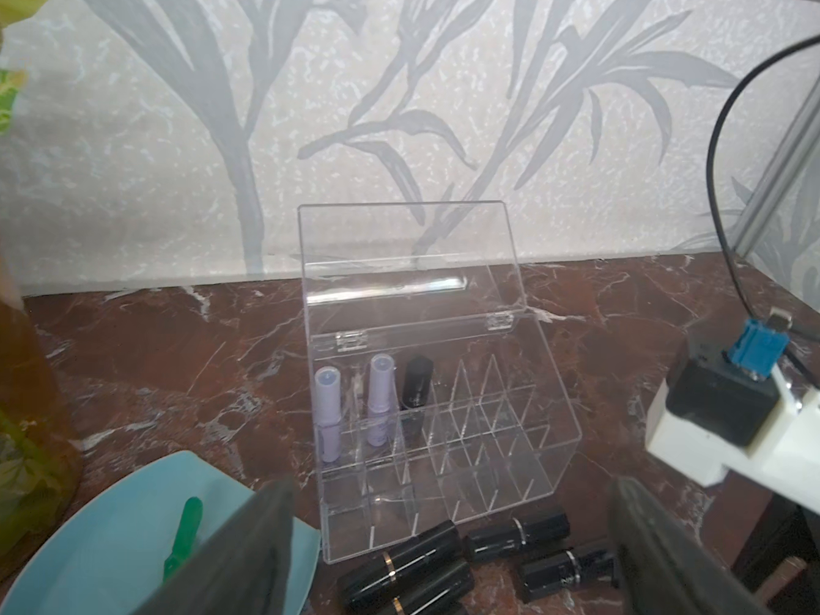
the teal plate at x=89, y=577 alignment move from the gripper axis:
20.8 cm left; 16.9 cm down
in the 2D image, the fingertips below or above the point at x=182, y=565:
above
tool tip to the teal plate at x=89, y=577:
27.8 cm
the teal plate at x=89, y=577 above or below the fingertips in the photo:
below
